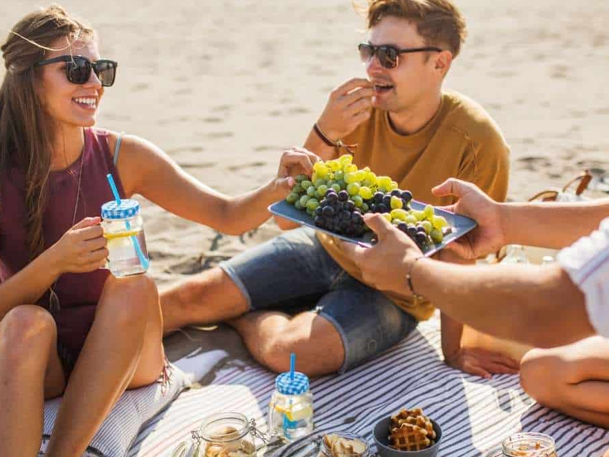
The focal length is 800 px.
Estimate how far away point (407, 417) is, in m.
3.635
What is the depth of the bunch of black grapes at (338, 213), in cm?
328.1
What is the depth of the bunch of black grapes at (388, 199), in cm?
351.6
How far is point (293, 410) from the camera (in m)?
3.740
